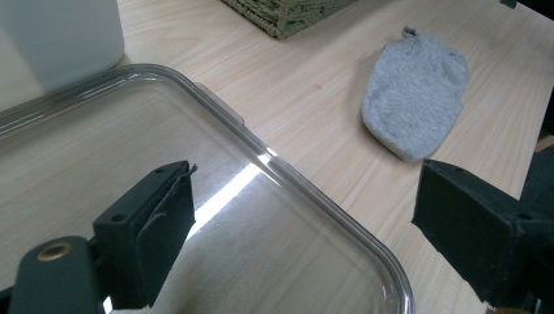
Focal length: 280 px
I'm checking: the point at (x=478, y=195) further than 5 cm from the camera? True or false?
True

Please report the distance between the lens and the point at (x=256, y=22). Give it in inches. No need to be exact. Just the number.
9

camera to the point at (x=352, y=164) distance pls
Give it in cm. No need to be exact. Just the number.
17

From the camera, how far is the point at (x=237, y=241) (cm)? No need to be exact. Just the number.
13

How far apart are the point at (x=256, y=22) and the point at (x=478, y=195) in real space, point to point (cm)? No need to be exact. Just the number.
21

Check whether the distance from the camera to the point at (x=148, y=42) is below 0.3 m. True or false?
True

